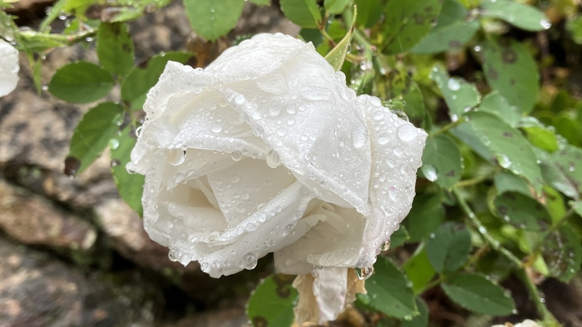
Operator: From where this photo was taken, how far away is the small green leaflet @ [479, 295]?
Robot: It's 17.5 cm away.
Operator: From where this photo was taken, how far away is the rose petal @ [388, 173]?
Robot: It's 9.8 cm away.
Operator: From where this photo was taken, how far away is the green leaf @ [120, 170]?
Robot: It's 14.2 cm away.
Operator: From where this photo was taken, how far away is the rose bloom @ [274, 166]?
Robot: It's 9.4 cm away.
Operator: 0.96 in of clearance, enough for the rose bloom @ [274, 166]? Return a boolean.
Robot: False
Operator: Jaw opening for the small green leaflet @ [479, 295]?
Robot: It measures about 1.3 cm.
